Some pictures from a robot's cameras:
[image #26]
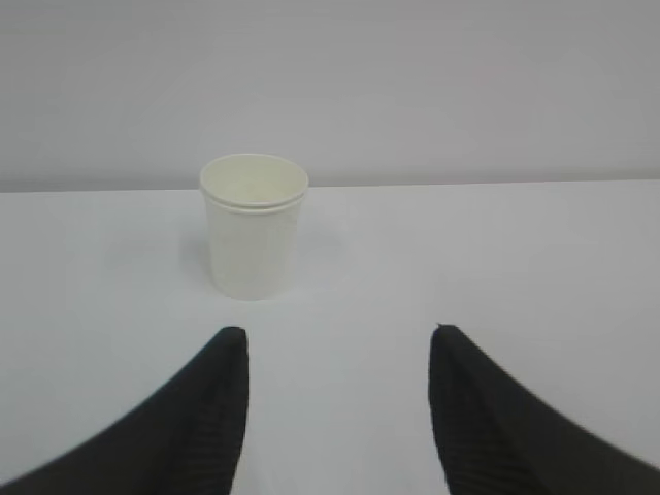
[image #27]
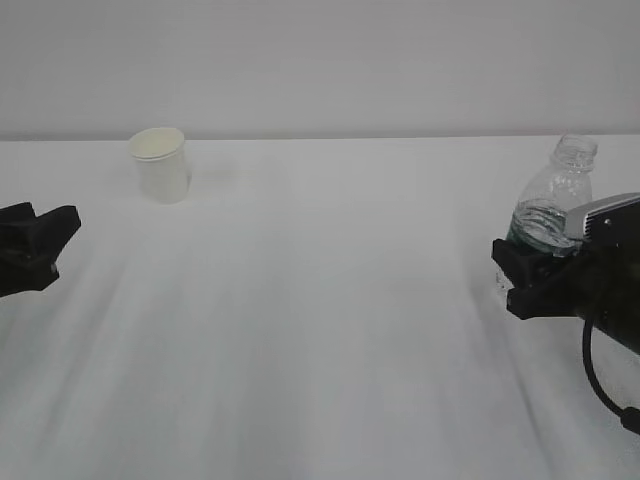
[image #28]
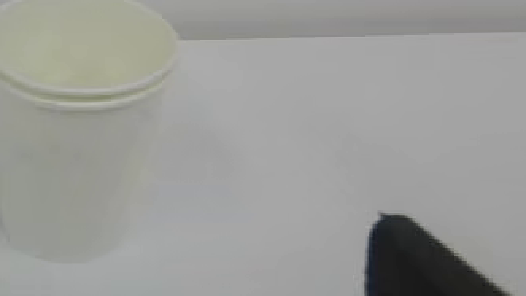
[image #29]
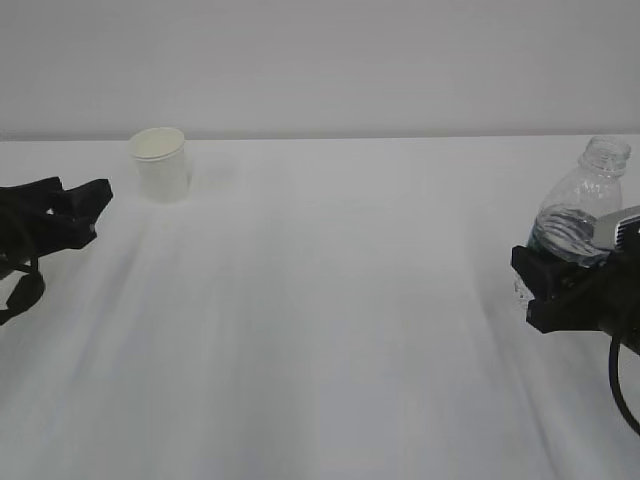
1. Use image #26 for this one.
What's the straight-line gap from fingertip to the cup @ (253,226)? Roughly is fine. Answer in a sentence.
The separation between the fingertips and the cup @ (253,226) measures 8 inches.
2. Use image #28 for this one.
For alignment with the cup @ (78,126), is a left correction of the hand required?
Yes.
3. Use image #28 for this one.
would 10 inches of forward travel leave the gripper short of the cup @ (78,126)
No.
